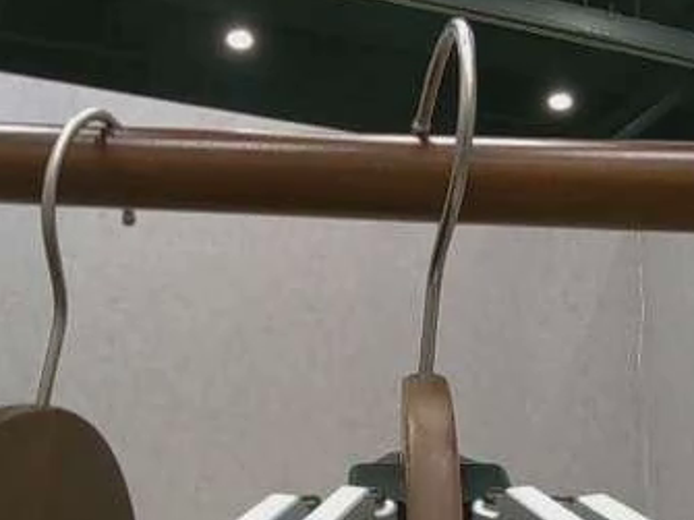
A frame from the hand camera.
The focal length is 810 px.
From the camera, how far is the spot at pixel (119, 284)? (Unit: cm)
188 centimetres

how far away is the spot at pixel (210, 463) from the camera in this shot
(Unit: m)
1.82 metres

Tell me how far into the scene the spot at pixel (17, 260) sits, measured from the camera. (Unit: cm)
184 centimetres

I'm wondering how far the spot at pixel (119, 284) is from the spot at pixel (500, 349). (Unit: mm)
930 millimetres

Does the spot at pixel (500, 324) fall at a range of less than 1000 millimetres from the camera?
No

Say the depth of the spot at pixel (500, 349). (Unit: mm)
2015 millimetres

